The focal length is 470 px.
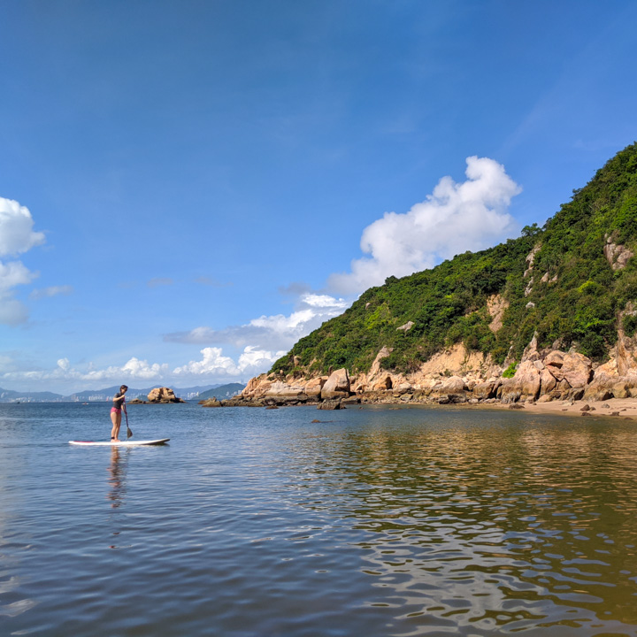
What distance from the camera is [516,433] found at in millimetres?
27391

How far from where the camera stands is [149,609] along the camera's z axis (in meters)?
5.95

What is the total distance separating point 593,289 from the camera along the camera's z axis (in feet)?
186

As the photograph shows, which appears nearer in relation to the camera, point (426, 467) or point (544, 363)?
point (426, 467)

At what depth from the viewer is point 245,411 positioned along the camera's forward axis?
2795 inches

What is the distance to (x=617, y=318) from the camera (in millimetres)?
50875

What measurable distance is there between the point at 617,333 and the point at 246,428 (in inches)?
1582

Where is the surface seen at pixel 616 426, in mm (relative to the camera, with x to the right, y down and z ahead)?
(18330, 6673, 29094)

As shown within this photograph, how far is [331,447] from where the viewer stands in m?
23.9

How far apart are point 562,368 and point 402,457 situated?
4119cm

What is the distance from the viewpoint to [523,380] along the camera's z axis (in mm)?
55312

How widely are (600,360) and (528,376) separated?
755 cm

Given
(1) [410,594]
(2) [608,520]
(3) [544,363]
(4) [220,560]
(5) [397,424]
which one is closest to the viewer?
(1) [410,594]

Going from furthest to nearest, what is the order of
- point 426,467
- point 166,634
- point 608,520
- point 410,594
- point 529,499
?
point 426,467
point 529,499
point 608,520
point 410,594
point 166,634

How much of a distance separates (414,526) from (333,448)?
13927 millimetres

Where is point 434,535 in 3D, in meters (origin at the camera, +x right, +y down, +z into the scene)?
(2.16, 4.04, 8.79)

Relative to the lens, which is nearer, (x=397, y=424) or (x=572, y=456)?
(x=572, y=456)

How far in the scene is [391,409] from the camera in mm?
57938

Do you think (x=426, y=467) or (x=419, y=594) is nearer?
(x=419, y=594)

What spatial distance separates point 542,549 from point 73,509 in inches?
411

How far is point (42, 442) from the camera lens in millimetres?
29094

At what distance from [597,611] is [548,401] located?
50168mm

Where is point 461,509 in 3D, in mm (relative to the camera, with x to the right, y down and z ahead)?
(3251, 4337, 10750)
